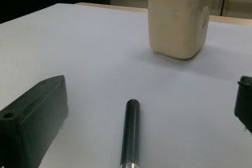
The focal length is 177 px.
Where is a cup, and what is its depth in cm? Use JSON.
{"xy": [178, 17], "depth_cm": 24.6}
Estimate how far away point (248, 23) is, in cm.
43.2
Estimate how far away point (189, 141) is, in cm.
17.2
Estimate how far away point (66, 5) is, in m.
0.65
